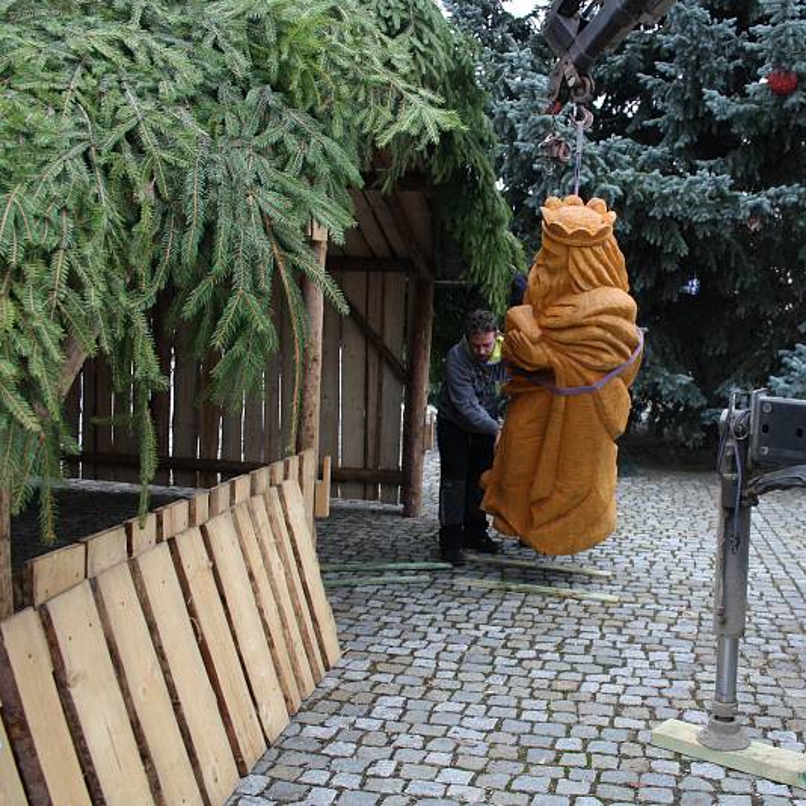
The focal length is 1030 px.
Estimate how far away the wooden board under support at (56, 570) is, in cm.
263.9
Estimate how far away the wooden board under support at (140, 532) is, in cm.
308.0
